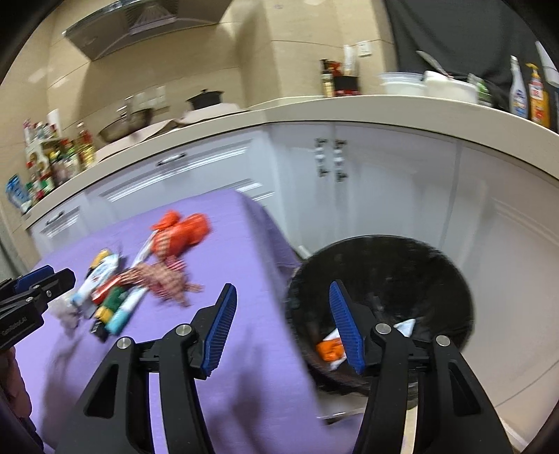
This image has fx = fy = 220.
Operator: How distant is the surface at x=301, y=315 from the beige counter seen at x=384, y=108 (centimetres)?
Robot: 39.9cm
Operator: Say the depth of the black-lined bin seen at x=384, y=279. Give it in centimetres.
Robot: 37.0cm
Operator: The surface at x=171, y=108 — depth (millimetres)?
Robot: 1008mm
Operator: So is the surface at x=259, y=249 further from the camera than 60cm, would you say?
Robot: No
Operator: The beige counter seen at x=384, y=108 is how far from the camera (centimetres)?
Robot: 32.6cm
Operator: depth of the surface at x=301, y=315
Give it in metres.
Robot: 0.298m
